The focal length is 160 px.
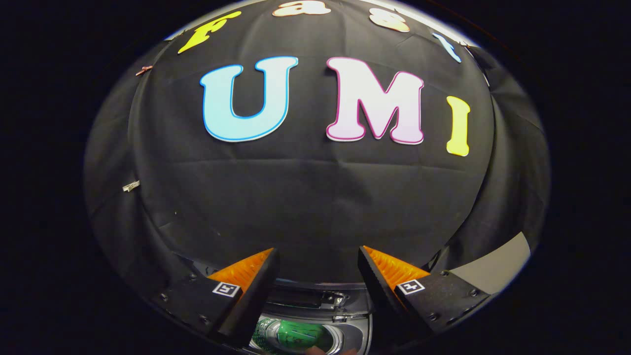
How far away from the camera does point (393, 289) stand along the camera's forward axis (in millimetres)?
69

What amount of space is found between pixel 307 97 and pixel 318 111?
2.38 inches

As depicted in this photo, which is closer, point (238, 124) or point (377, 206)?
point (238, 124)

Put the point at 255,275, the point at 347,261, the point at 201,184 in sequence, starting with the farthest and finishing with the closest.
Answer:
1. the point at 347,261
2. the point at 201,184
3. the point at 255,275

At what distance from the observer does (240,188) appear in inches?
19.69

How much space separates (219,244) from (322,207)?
0.526 metres

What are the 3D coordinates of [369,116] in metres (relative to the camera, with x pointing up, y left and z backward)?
(0.244, -0.157, -0.447)

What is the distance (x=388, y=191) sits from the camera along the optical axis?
552 mm

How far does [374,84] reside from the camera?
402 millimetres

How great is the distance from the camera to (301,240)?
1.981 ft

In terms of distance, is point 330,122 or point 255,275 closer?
point 255,275

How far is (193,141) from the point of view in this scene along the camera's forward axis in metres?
0.413

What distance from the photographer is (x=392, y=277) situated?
0.083 metres

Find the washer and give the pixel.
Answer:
(353, 316)

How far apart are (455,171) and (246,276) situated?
817 millimetres

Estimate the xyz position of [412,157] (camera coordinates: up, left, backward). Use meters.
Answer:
(0.110, -0.335, -0.510)

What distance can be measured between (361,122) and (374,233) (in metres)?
0.495

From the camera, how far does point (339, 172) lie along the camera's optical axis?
51.2 centimetres
